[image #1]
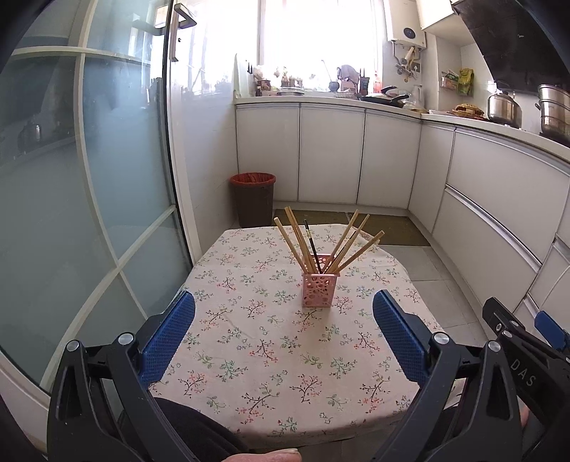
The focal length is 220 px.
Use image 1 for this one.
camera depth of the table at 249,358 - 14.1 in
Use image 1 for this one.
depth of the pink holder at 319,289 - 17.8 in
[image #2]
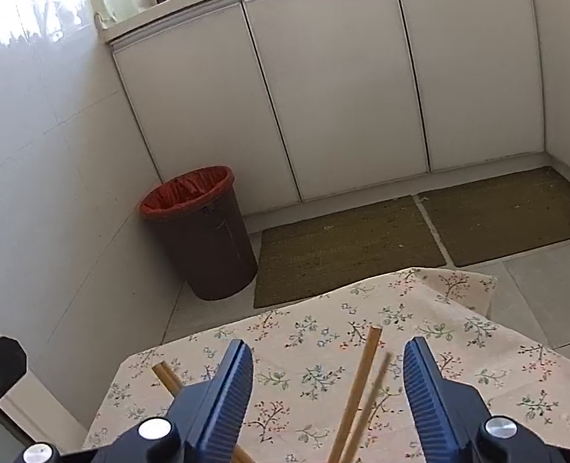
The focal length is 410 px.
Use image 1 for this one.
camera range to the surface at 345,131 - 47.9 in
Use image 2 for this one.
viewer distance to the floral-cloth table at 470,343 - 17.0 in
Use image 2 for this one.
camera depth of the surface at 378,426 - 15.1 in
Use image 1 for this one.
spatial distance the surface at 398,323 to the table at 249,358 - 14.1 in
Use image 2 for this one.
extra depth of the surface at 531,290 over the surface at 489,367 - 15.4 in
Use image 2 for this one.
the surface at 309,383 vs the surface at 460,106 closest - the surface at 309,383
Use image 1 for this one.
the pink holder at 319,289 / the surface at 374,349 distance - 6.9 in
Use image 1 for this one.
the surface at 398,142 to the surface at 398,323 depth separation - 44.2 in
